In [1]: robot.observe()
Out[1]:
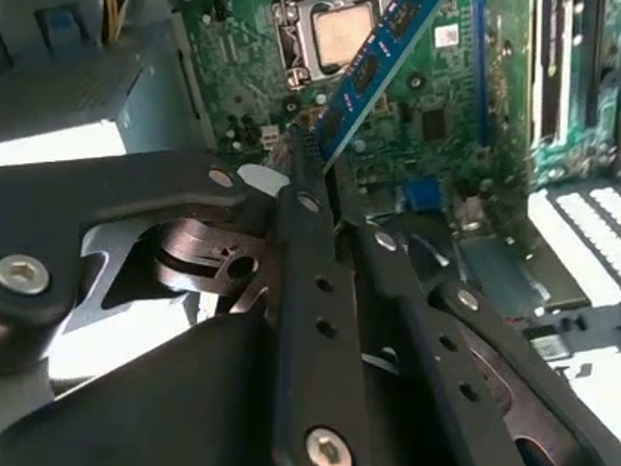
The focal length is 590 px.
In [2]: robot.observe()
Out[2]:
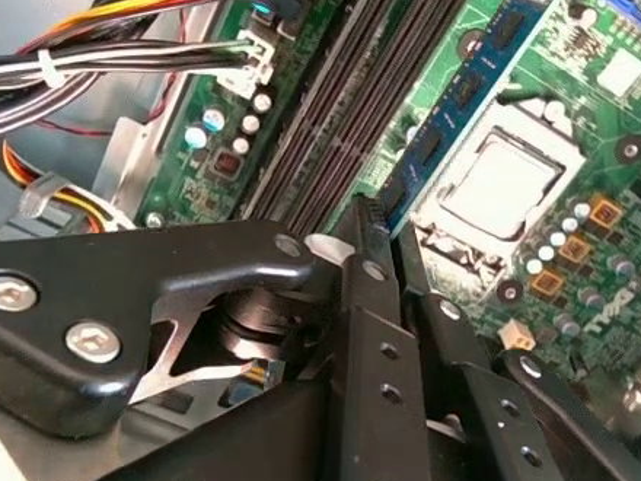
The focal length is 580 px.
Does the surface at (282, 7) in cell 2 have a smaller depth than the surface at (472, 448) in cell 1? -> No
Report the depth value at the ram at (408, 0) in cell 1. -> 15.6 cm
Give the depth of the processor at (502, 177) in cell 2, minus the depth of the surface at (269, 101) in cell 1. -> -12.6 cm
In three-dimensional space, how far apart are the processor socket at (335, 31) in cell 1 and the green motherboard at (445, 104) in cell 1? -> 8.3 cm
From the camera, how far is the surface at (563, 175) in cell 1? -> 39.1 cm
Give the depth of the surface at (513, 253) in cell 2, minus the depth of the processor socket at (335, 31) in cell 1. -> -8.2 cm
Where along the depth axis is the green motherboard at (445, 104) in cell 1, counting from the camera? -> 35.7 cm
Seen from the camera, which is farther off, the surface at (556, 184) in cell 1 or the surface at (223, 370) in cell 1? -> The surface at (556, 184) in cell 1
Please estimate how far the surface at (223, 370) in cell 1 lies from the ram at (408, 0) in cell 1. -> 11.7 cm
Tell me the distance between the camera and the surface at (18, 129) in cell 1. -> 20.9 cm
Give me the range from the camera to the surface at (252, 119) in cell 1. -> 35.2 cm
